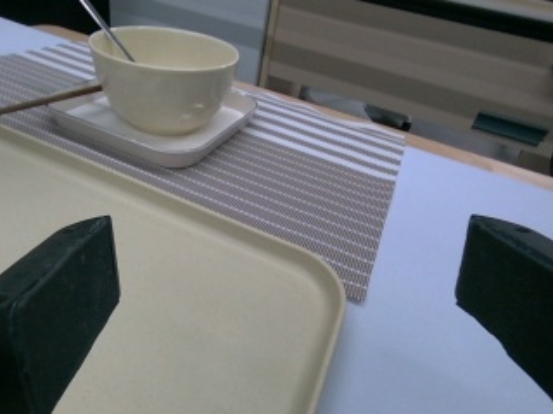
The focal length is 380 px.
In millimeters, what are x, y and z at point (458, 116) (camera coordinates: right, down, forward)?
(623, -312, 1321)

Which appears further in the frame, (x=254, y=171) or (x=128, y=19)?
(x=128, y=19)

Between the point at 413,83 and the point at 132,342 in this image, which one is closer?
the point at 132,342

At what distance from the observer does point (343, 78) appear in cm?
140.2

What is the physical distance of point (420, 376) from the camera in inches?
7.04

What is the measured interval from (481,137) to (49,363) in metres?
1.49

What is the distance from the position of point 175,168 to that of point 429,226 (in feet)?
0.64

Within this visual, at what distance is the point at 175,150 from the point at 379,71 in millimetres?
1233

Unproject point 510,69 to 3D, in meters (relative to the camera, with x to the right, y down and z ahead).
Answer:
(0.719, -0.423, 1.190)

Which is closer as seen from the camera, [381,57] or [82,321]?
[82,321]

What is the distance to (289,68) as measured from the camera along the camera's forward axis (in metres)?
1.46

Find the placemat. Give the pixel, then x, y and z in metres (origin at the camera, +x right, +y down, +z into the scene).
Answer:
[303, 185], at (0.021, -0.017, 0.296)

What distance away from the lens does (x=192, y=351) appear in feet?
0.54

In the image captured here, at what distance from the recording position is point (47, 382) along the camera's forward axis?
0.199 ft

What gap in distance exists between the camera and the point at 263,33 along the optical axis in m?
1.39

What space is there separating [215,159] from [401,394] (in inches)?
8.25

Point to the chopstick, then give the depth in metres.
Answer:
[44, 100], 0.297 metres

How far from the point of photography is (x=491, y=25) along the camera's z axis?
899 mm

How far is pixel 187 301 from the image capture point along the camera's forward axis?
0.603 ft
